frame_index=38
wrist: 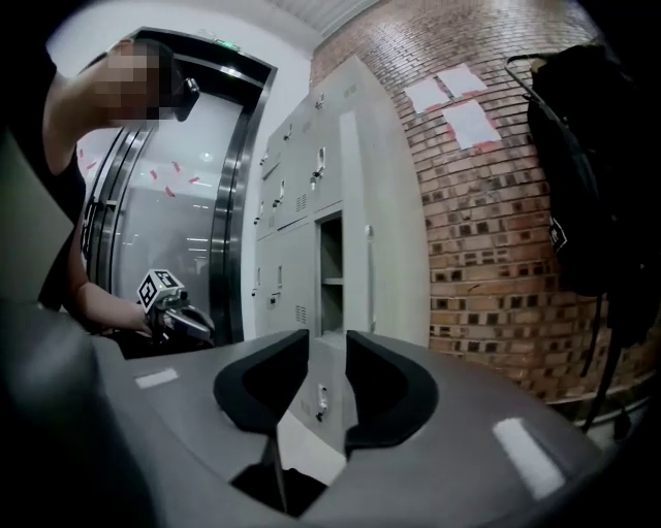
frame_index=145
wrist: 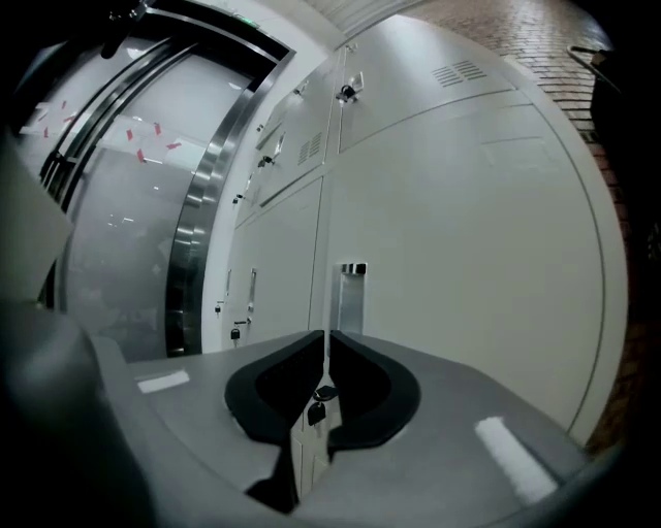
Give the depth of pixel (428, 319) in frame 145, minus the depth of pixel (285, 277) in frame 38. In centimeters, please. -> -56.1 centimetres.
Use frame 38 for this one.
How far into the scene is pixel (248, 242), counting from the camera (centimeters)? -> 94.8 centimetres.
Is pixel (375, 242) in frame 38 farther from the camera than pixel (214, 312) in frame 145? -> No.
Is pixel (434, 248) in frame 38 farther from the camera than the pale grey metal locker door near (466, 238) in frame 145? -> Yes.
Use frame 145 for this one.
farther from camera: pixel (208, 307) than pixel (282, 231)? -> Yes.
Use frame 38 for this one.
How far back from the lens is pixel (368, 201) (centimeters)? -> 40.9 centimetres.
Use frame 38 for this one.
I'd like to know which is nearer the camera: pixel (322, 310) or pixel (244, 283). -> Pixel (322, 310).
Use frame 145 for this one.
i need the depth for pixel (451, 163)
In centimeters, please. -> 11.7 centimetres.
